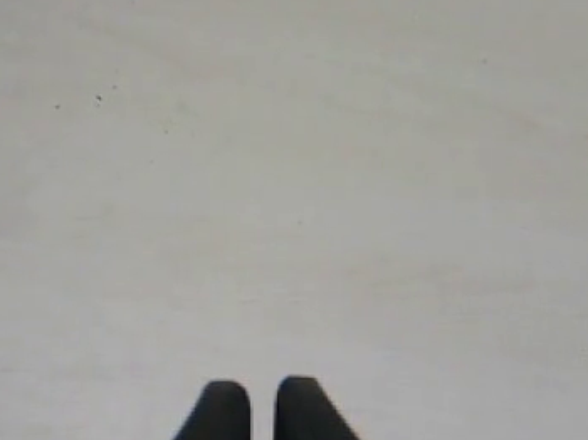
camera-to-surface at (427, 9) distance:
344 mm
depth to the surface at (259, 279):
295 mm
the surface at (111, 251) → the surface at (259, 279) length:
55 mm
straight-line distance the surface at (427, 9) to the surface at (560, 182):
89 mm
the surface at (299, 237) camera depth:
302 mm
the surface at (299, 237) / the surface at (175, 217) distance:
46 mm
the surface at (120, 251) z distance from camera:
296 mm
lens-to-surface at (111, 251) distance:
296 mm
